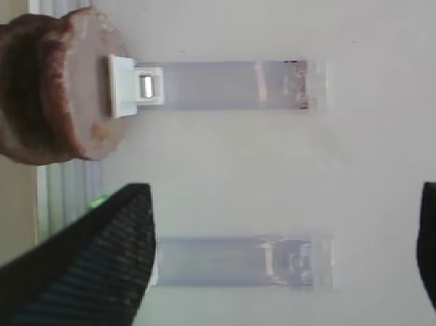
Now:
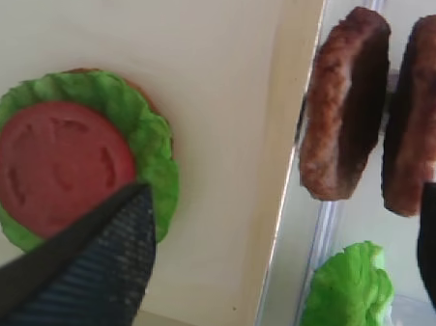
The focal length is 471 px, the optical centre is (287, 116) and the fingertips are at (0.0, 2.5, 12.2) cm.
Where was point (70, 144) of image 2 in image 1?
out of view
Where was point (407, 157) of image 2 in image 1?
[47, 109]
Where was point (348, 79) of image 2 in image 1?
out of view
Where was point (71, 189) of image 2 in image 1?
out of view
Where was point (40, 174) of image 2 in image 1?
out of view
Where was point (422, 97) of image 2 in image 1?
[42, 63]
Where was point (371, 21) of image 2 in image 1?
[30, 22]
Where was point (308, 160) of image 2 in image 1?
out of view
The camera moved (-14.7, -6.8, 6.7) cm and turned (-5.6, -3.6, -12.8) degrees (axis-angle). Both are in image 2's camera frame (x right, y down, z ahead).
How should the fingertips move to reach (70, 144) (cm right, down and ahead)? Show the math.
In image 1: out of view, so can't triangulate
Estimated depth ≈ 26.5 cm
Right of the camera = (x - centre x) × depth / focal length = (70 - 287) × 26.5 / 471 = -12.2 cm
Down from the camera = (y - centre y) × depth / focal length = (144 - 116) × 26.5 / 471 = 1.6 cm
From the fingertips = (right, down, depth) - fingertips = (-12.2, 1.6, 26.5) - (0.0, 2.5, 12.2) = (-12.2, -0.9, 14.3) cm
If I closed now, would that point be between the fingertips? no
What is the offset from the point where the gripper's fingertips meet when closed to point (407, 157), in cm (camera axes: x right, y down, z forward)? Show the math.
In image 1: (47, 109)
Lens distortion: small
Corrected for the turn = (47, 109) rotated by (5.6, 3.6, 12.8) degrees = (93, 15)
Shift in x = 93 - 407 = -314 px
Pixels from centre = 93 - 287 = -194 px
Depth = (focal length × move right - pixels from centre × move ahead) / shift = (471 × (-14.7) - (-194) × 6.7) / (-314) = (-6923.7 - (-1299.8)) / (-314) = -5623.9 / (-314) = 17.9 cm
Right of the camera = (x - centre x) × depth / focal length = (407 - 287) × 17.9 / 471 = 4.6 cm
Down from the camera = (y - centre y) × depth / focal length = (157 - 116) × 17.9 / 471 = 1.6 cm
From the fingertips = (right, down, depth) - fingertips = (4.6, 1.6, 17.9) - (0.0, 2.5, 12.2) = (4.6, -0.9, 5.7) cm
If I closed now, would that point be between the fingertips? no
